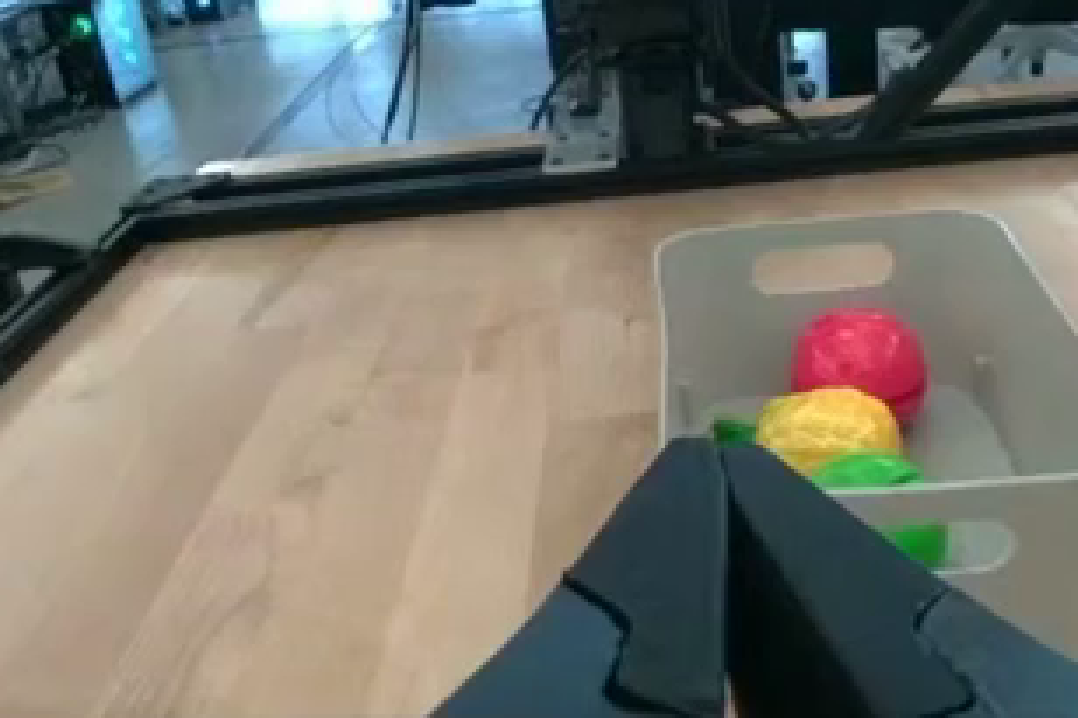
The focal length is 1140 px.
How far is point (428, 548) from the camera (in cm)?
43.1
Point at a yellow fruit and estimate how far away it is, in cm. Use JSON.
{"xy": [831, 422], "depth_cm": 40.5}
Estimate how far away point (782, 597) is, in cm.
7.9
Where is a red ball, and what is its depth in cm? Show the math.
Position in the image: (862, 351)
Edge pixels: (801, 340), (925, 375)
Span in the image = √((925 - 801)² + (375 - 340)²) = 129 px
True span ≈ 5.1 cm
Depth = focal length · true span / span in the image = 1140 · 5.1 / 129 = 45.1 cm
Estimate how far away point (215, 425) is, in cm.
53.6
